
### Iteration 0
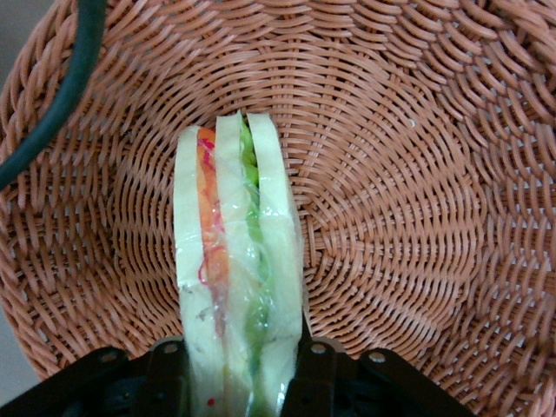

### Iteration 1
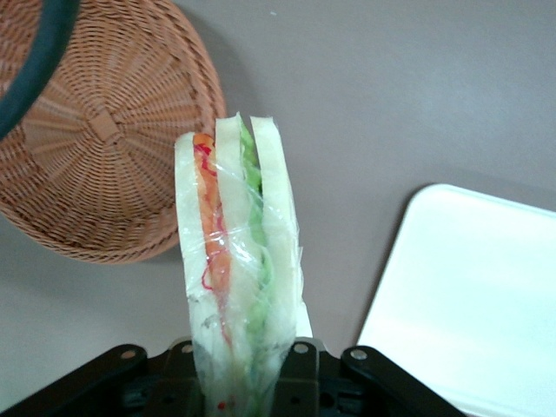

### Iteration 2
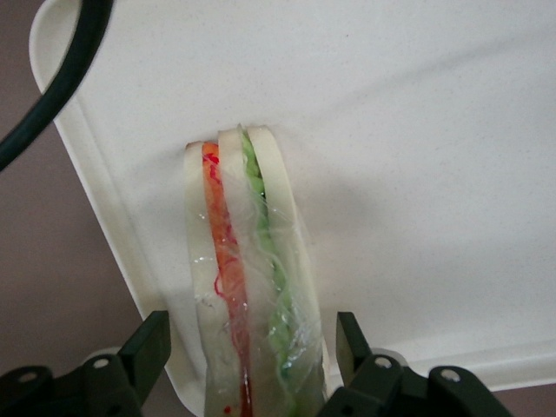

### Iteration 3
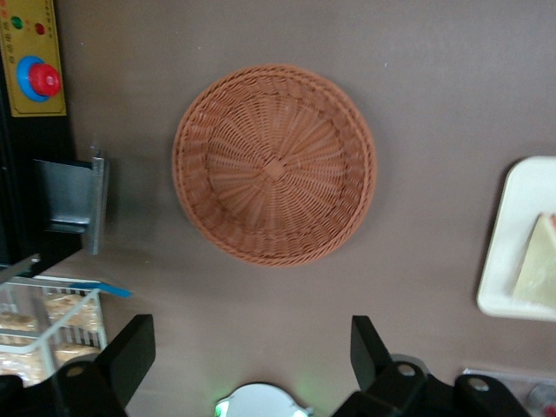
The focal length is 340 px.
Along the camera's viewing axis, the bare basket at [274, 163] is 514 millimeters out.
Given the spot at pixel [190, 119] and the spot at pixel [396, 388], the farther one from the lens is the spot at pixel [190, 119].
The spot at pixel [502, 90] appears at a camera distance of 458 millimeters.
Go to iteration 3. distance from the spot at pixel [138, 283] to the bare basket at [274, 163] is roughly 358 millimeters
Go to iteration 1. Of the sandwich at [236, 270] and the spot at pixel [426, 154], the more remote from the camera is the spot at pixel [426, 154].
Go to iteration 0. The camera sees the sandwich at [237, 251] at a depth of 119 millimeters.
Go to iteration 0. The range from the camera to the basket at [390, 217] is 185 millimeters.
